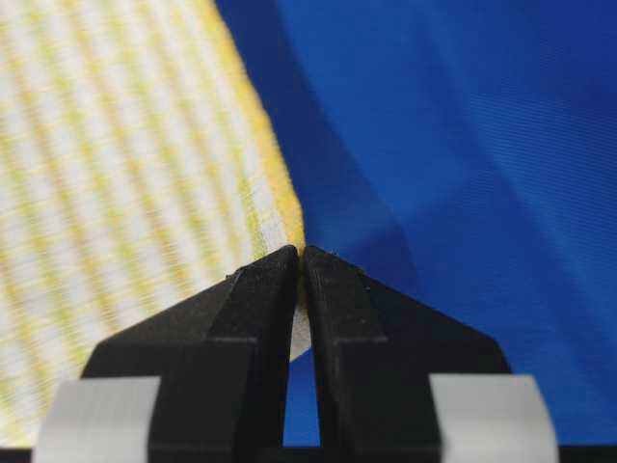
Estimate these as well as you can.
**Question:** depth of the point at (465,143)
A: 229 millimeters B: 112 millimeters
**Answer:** A

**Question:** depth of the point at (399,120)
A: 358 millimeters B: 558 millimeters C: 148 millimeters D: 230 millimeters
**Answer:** D

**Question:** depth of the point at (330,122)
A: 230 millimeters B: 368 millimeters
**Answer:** A

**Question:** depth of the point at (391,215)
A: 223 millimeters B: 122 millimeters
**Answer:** A

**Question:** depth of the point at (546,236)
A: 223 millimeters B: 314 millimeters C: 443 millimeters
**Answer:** A

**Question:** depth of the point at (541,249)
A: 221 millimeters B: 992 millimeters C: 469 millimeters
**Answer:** A

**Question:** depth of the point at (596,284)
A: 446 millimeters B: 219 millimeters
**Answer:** B

